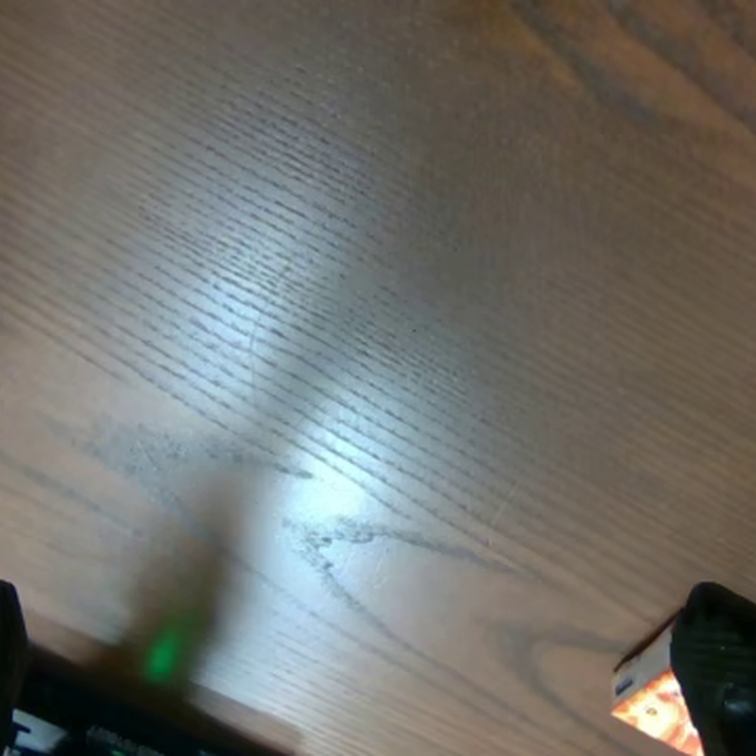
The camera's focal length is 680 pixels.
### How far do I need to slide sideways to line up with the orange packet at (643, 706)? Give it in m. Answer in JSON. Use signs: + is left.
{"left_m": -0.142}

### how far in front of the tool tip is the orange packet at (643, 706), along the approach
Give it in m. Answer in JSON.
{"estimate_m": 0.150}

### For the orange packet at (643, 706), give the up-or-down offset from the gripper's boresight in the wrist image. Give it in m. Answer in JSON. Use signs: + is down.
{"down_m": 0.209}

